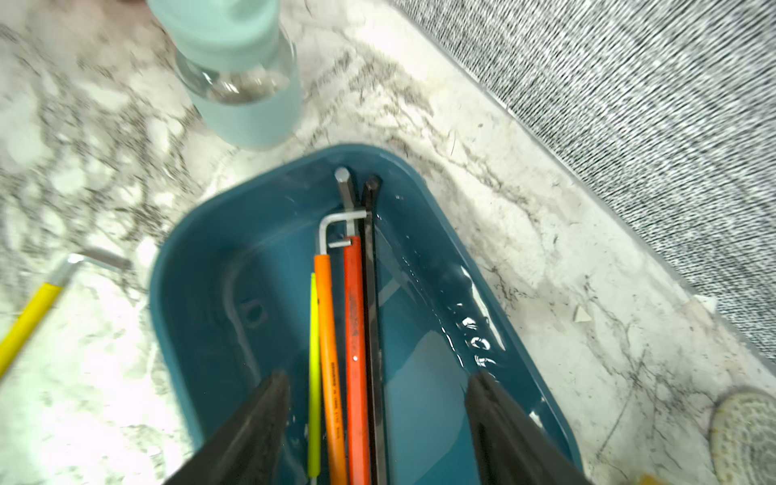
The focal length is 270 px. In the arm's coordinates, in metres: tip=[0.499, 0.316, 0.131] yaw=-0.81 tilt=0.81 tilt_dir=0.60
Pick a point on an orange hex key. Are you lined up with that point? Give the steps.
Orange hex key: at (330, 357)
Going straight down, the gripper lands at: (355, 365)
Error right in the picture ≈ -0.018 m
Error up in the picture ≈ 0.005 m
Picture right, in the arm's axes = (cos(yaw), sin(yaw)) = (cos(-0.81), sin(-0.81)) = (0.689, -0.724)
Picture up, in the arm's axes = (-sin(yaw), cos(yaw)) = (0.724, 0.689)
Move = error right × picture right + error up × picture up = -0.018 × (0.689, -0.724) + 0.005 × (0.724, 0.689) = (-0.009, 0.016) m
Target = tip + move = (0.499, 0.316) + (-0.009, 0.016) = (0.490, 0.332) m
Length of the move = √((-0.009)² + 0.016²) = 0.018 m
Lined up (within 0.02 m)? 0.018 < 0.02, so yes
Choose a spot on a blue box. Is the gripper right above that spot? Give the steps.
Blue box: at (197, 260)
Going straight down, the gripper lands at: (355, 365)
Error right in the picture ≈ -0.103 m
Error up in the picture ≈ 0.058 m
Picture right, in the arm's axes = (cos(yaw), sin(yaw)) = (cos(-0.81), sin(-0.81)) = (0.689, -0.724)
Picture up, in the arm's axes = (-sin(yaw), cos(yaw)) = (0.724, 0.689)
Move = error right × picture right + error up × picture up = -0.103 × (0.689, -0.724) + 0.058 × (0.724, 0.689) = (-0.029, 0.115) m
Target = tip + move = (0.499, 0.316) + (-0.029, 0.115) = (0.470, 0.431) m
Length of the move = √((-0.029)² + 0.115²) = 0.119 m
Lined up (within 0.02 m)? 0.119 ≥ 0.02, so no
